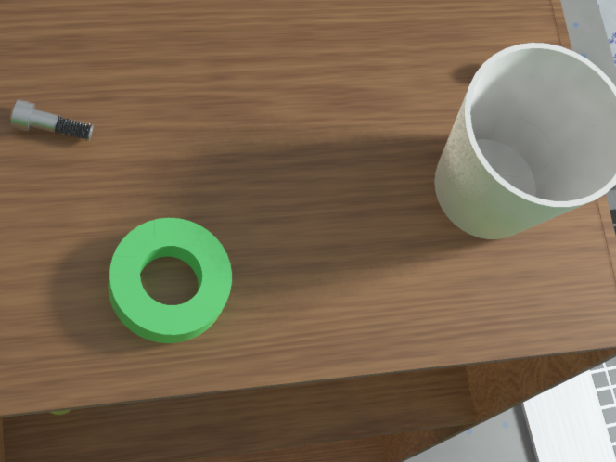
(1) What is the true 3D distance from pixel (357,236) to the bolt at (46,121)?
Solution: approx. 7.1 inches
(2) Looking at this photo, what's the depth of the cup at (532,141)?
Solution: approx. 26.8 inches
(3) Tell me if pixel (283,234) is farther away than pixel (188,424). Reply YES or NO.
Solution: NO
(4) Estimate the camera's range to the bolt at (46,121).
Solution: approx. 24.9 inches
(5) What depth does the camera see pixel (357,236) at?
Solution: approx. 26.0 inches
